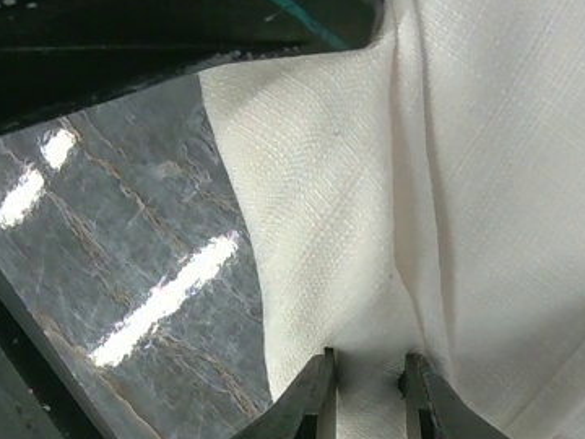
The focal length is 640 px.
Judging by eye, the point at <57, 142> is 20 centimetres from the camera.
The z-distance from the camera to the point at <234, 309> is 18 centimetres.
The z-distance from the camera to the point at <332, 223> is 15 centimetres.
Measured from the camera, the point at <504, 340> is 14 centimetres away.
The distance of the point at <332, 223> from the point at <130, 173> is about 7 centimetres.
Checking the point at <130, 173> against the point at <470, 296>, the one with less depth is the point at <470, 296>.
The depth of the point at <356, 273> is 14 centimetres.
